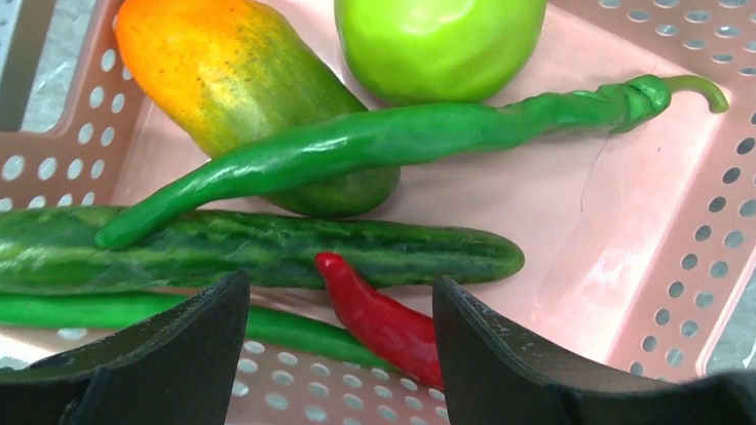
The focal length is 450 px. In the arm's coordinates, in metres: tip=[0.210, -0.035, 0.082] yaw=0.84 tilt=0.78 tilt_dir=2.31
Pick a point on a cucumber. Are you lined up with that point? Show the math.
Cucumber: at (25, 252)
Spot straight below the gripper: (337, 272)
Error right in the image ≈ -0.090 m
Error up in the image ≈ 0.013 m
Image right, in the arm's axes = (cos(yaw), sin(yaw)) = (cos(0.84), sin(0.84)) = (0.667, 0.745)
Image up, in the arm's axes = (-sin(yaw), cos(yaw)) = (-0.745, 0.667)
Move = error right × image right + error up × image up = -0.090 × (0.667, 0.745) + 0.013 × (-0.745, 0.667) = (-0.070, -0.058) m
Target = tip + move = (0.210, -0.035) + (-0.070, -0.058) = (0.140, -0.093) m
Distance to move = √((-0.070)² + (-0.058)²) = 0.091 m
Lined up (within 0.02 m)? 0.091 ≥ 0.02, so no
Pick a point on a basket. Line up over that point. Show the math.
Basket: at (642, 213)
Spot straight below the gripper: (337, 272)
Error right in the image ≈ 0.159 m
Error up in the image ≈ 0.019 m
Image right, in the arm's axes = (cos(yaw), sin(yaw)) = (cos(0.84), sin(0.84)) = (0.667, 0.745)
Image up, in the arm's axes = (-sin(yaw), cos(yaw)) = (-0.745, 0.667)
Move = error right × image right + error up × image up = 0.159 × (0.667, 0.745) + 0.019 × (-0.745, 0.667) = (0.092, 0.131) m
Target = tip + move = (0.210, -0.035) + (0.092, 0.131) = (0.302, 0.096) m
Distance to move = √(0.092² + 0.131²) = 0.160 m
Lined up before moving (within 0.02 m)? 0.160 ≥ 0.02, so no
